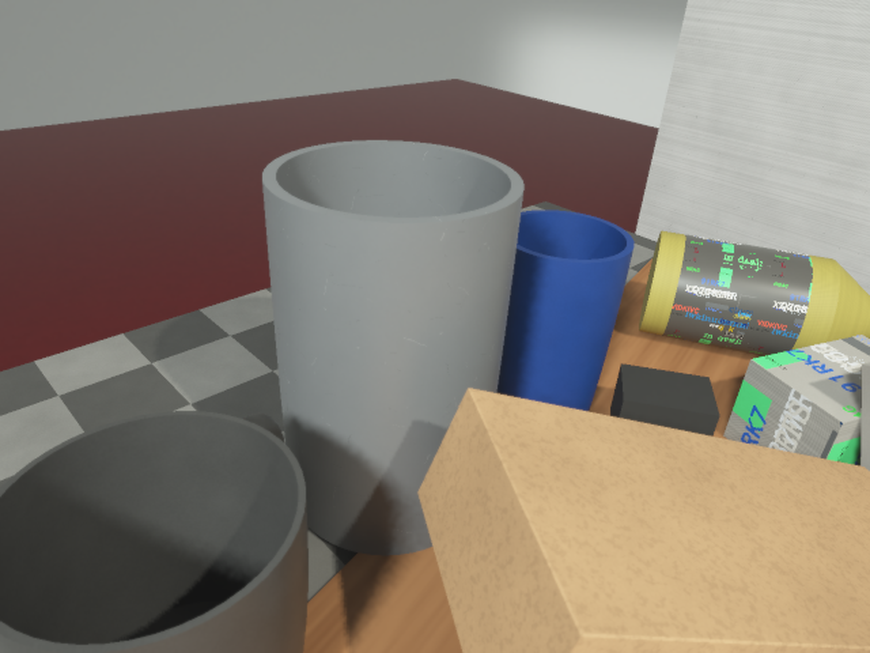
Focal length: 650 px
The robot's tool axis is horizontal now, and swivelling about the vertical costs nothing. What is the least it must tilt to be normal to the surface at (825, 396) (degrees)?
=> 90
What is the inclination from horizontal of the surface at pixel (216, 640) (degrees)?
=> 90
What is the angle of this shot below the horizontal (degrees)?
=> 30
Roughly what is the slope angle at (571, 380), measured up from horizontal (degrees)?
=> 87
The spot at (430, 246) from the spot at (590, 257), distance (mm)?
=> 173
